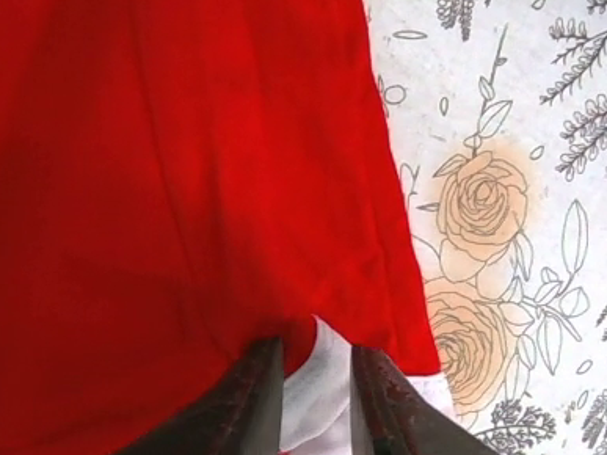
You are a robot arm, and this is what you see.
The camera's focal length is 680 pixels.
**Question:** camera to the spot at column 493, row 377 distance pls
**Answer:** About 18.7 cm from the camera.

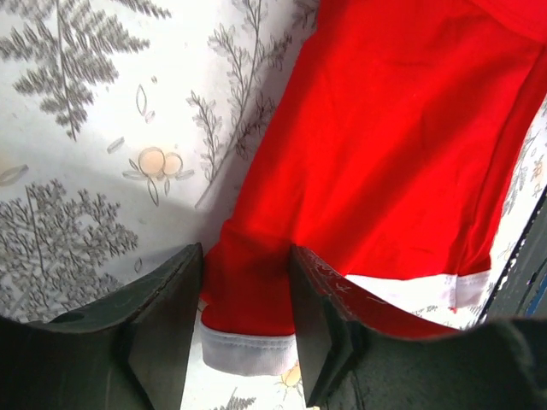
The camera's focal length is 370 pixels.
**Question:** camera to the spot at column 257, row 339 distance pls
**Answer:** About 14.5 cm from the camera.

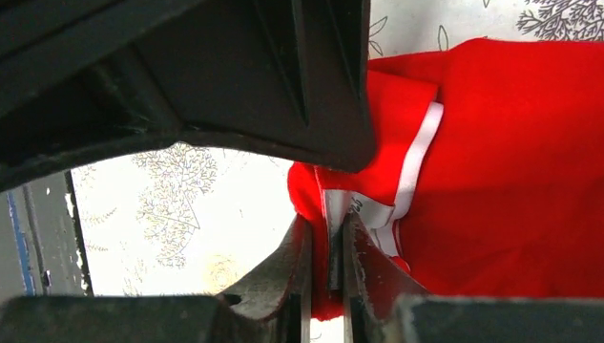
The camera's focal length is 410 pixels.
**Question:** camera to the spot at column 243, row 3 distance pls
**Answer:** About 8.5 cm from the camera.

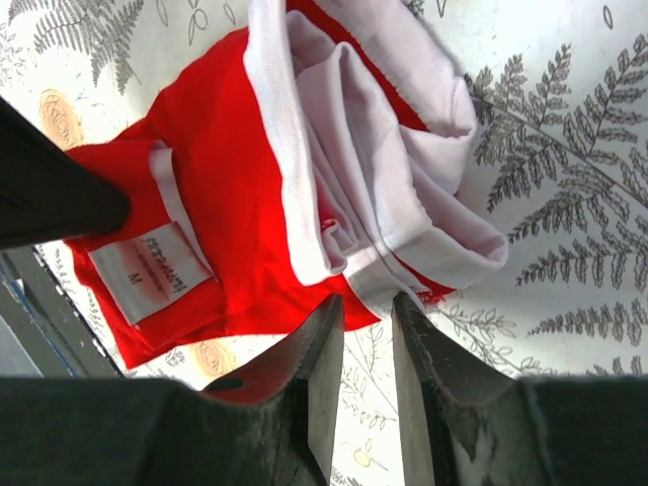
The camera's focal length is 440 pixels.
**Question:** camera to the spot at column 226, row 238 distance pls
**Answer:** About 17.7 cm from the camera.

